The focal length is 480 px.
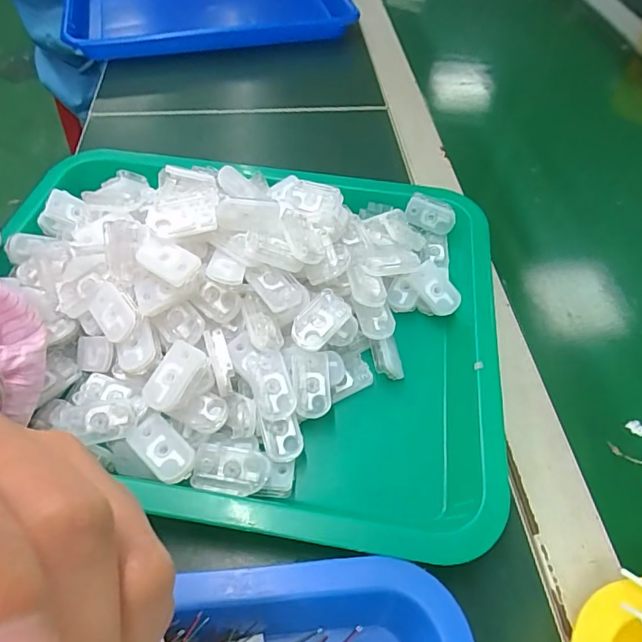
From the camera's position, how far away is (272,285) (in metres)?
0.28

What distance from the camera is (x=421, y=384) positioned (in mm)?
298

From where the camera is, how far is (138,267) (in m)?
0.28

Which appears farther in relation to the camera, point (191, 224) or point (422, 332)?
point (422, 332)

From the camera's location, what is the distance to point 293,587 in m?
0.21

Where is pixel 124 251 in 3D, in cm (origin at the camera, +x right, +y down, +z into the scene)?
(-11.3, -4.0, 27.6)

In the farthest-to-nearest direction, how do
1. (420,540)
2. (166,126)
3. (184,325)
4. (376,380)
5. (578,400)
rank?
(578,400)
(166,126)
(376,380)
(184,325)
(420,540)

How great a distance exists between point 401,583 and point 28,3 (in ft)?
4.26

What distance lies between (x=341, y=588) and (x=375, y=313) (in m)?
0.15

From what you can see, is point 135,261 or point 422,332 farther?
point 422,332

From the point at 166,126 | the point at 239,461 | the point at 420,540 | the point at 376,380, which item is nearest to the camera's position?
the point at 420,540

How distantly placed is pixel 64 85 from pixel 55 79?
4.3 cm

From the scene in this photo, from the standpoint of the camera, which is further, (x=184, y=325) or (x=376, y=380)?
(x=376, y=380)

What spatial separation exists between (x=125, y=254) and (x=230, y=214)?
6.5cm

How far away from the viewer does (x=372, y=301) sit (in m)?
0.29

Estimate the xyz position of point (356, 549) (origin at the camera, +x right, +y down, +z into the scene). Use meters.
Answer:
(0.016, 0.103, 0.217)

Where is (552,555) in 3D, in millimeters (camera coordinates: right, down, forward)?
(117, 119, 243)

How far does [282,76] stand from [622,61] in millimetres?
511

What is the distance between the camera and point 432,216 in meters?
0.36

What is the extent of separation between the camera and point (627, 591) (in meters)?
0.20

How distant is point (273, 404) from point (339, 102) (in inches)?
14.01

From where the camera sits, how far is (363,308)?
292 millimetres

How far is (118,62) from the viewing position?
524 mm
